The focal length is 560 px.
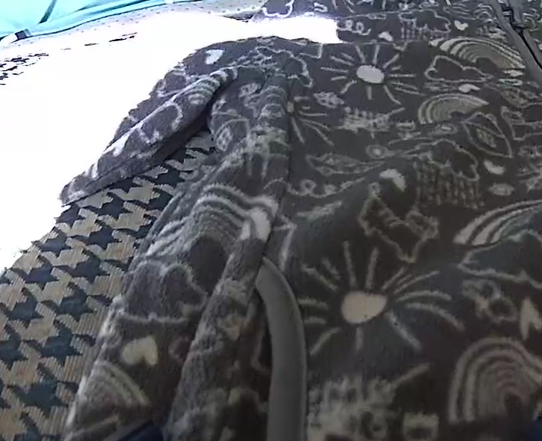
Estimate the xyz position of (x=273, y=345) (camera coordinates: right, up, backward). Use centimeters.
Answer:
(0.1, -3.5, -15.5)

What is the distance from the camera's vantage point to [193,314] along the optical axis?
0.578ft

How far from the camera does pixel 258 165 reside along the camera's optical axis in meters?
0.224

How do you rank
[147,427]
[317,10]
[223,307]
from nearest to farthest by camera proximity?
[147,427] < [223,307] < [317,10]

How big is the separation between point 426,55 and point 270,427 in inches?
10.47

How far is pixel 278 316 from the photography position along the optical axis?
0.163 m

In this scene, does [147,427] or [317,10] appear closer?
[147,427]

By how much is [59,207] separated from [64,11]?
0.317m

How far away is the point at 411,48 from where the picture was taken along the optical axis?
1.076ft

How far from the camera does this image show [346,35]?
0.353 m

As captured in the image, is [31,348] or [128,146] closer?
[31,348]

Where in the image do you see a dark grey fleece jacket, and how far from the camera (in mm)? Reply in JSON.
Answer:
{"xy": [481, 228], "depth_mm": 203}

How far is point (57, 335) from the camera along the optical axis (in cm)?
19.7

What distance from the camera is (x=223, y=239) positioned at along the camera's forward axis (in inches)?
7.74

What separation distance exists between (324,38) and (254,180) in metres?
0.169

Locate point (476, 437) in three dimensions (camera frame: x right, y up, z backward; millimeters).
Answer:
(51, -54, -126)

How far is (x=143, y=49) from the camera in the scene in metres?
0.434

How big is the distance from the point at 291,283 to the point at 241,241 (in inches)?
1.08
